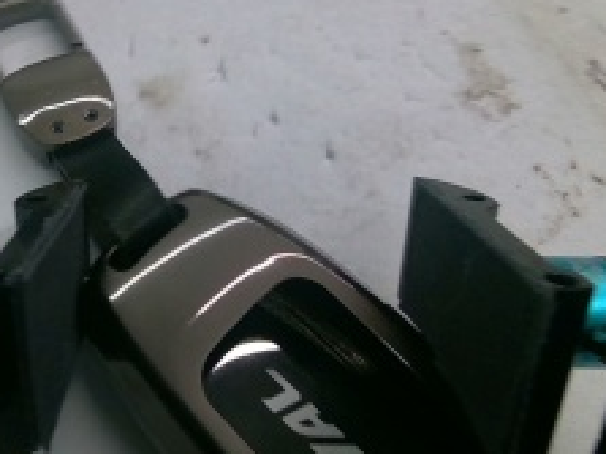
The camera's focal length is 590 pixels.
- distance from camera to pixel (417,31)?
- 15.0 cm
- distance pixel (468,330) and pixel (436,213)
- 1.8 cm
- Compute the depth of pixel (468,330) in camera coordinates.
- 8.3 cm
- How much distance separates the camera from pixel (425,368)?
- 8.8 cm
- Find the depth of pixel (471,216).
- 8.6 cm
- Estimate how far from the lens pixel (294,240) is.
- 9.2 cm
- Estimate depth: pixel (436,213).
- 9.1 cm
